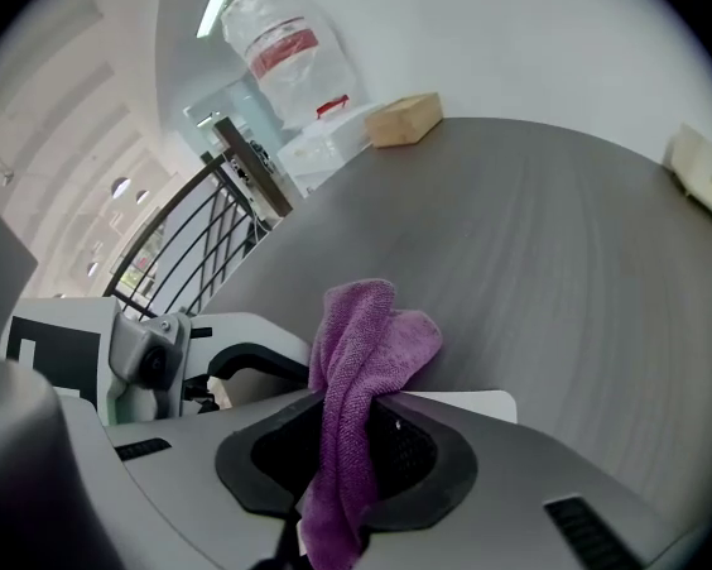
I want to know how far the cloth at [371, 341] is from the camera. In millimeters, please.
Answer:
roughly 102 mm
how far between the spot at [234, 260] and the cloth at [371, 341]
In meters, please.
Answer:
roughly 2.458 m
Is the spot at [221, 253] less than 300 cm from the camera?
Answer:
yes
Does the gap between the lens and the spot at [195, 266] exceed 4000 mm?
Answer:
no
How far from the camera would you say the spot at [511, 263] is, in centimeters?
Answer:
roughly 14.8 cm
